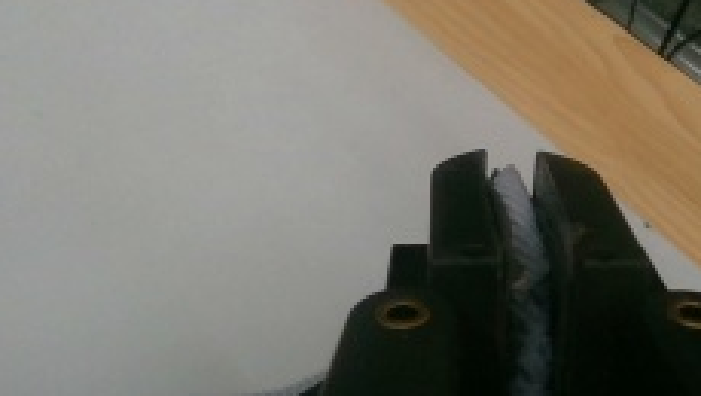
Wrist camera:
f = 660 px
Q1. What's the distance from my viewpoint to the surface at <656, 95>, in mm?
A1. 307

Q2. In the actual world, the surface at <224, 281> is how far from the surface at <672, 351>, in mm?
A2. 201

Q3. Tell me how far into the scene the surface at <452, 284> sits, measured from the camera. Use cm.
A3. 7.9

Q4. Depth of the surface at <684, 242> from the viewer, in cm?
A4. 26.7

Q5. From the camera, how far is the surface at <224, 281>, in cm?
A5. 24.9

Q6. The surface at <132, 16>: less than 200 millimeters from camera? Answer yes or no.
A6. No

